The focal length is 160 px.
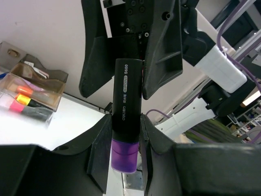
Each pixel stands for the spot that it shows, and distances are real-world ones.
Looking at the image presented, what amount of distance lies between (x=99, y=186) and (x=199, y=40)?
268 millimetres

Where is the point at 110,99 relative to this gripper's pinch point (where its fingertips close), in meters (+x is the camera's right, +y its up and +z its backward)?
(-0.102, 0.014, -0.650)

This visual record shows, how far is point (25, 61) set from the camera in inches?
22.25

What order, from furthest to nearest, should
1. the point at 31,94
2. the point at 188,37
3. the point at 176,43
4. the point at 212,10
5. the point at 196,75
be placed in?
the point at 212,10 > the point at 196,75 > the point at 31,94 > the point at 188,37 > the point at 176,43

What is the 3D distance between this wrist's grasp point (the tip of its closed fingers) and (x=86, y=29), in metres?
0.118

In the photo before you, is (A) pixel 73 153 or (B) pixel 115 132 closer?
(A) pixel 73 153

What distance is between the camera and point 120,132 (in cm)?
13.8

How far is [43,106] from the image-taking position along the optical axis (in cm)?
49.6

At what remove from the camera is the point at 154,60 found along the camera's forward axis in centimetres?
14.4

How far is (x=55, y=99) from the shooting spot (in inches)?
21.45

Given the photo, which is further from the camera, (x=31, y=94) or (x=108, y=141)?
(x=31, y=94)

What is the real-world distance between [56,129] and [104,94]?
30.7 cm

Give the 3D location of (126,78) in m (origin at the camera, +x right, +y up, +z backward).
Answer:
(-0.005, 0.016, -0.134)

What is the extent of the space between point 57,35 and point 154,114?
0.608m

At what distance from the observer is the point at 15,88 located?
0.510 m

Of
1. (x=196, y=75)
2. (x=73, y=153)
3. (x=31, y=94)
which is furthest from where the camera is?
(x=196, y=75)

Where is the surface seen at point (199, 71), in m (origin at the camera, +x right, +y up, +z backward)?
(0.331, 0.132, -0.785)

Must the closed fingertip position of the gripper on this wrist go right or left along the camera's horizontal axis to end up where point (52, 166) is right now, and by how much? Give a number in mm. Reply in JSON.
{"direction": "left", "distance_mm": 16}

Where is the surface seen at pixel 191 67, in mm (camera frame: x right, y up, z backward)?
(287, 148, -763)

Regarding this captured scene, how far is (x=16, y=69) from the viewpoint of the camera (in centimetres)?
51.1

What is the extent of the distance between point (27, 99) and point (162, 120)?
0.674 metres

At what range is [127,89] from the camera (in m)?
0.134

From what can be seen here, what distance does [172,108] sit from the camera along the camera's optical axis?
905 mm

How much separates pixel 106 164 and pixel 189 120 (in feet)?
1.342

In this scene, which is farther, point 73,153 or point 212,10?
point 212,10

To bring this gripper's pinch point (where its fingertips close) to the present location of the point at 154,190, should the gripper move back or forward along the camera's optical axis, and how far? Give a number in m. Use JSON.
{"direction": "back", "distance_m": 0.079}

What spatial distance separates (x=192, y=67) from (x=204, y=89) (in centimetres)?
33.1
